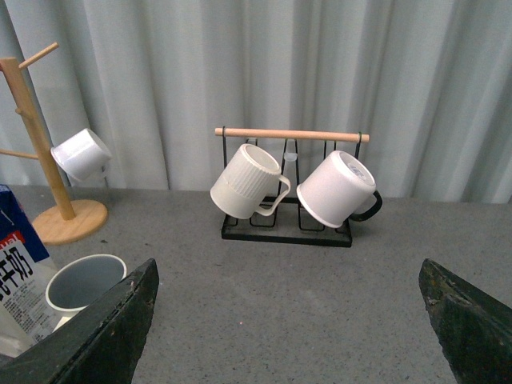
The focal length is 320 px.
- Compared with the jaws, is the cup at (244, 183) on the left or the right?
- left
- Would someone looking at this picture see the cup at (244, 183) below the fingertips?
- no
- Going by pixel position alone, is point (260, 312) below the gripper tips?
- yes
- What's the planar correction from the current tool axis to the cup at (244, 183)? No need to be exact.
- 3 centimetres to the left, then 16 centimetres down
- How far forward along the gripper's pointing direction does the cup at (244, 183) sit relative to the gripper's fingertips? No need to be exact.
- 35 centimetres
